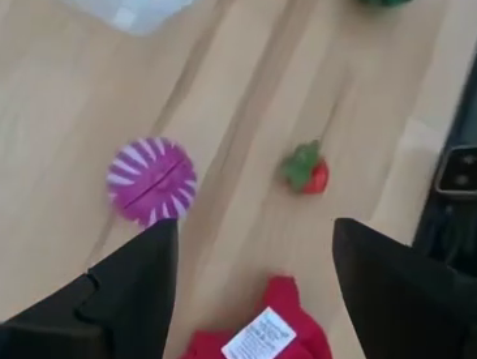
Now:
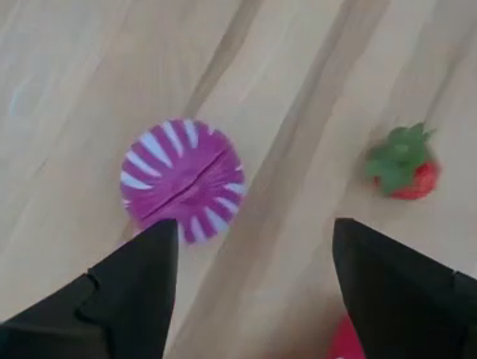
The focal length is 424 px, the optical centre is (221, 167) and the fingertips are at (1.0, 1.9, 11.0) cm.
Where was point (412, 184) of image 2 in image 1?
[312, 183]
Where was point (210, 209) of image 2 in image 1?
[175, 197]
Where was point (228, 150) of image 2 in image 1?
[186, 157]
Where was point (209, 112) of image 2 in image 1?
[170, 132]
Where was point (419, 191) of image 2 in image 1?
[317, 187]
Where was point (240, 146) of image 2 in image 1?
[193, 155]
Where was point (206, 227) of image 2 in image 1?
[171, 210]
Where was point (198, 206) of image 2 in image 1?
[167, 194]
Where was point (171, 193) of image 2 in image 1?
[148, 186]
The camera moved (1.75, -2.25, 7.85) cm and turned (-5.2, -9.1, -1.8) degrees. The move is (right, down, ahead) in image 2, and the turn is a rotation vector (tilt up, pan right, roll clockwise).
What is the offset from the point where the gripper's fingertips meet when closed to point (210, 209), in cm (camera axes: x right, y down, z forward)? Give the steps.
Match in image 1: (175, 197)
Lens distortion: small
With the camera's turn undone = (175, 197) rotated by (5.2, 9.1, 1.8) degrees = (242, 158)
Parallax in y = 158 − 209 = -51 px
Pixels from centre = 158 − 167 = -9 px
Depth = (focal length × move down − pixels from centre × move ahead) / parallax = (424 × (-2.25) − (-9) × 7.85) / (-51) = (-954 − (-70.65)) / (-51) = -883.35 / (-51) = 17.3 cm
Right of the camera = (x − centre x) × depth / focal length = (210 − 221) × 17.3 / 424 = -0.4 cm
Down from the camera = (y − centre y) × depth / focal length = (209 − 167) × 17.3 / 424 = 1.7 cm
From the fingertips = (right, down, depth) − fingertips = (-0.4, 1.7, 17.3) − (1.0, 1.9, 11.0) = (-1.4, -0.2, 6.3) cm
Between the fingers? no
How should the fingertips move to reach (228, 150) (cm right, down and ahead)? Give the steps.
Match in image 1: (186, 157)
Lens distortion: small
With the camera's turn undone = (186, 157) rotated by (5.2, 9.1, 1.8) degrees = (254, 118)
Parallax in y = 118 − 150 = -32 px
Pixels from centre = 118 − 167 = -49 px
Depth = (focal length × move down − pixels from centre × move ahead) / parallax = (424 × (-2.25) − (-49) × 7.85) / (-32) = (-954 − (-384.65)) / (-32) = -569.35 / (-32) = 17.8 cm
Right of the camera = (x − centre x) × depth / focal length = (228 − 221) × 17.8 / 424 = 0.3 cm
Down from the camera = (y − centre y) × depth / focal length = (150 − 167) × 17.8 / 424 = -0.7 cm
From the fingertips = (right, down, depth) − fingertips = (0.3, -0.7, 17.8) − (1.0, 1.9, 11.0) = (-0.7, -2.6, 6.8) cm
Between the fingers? no
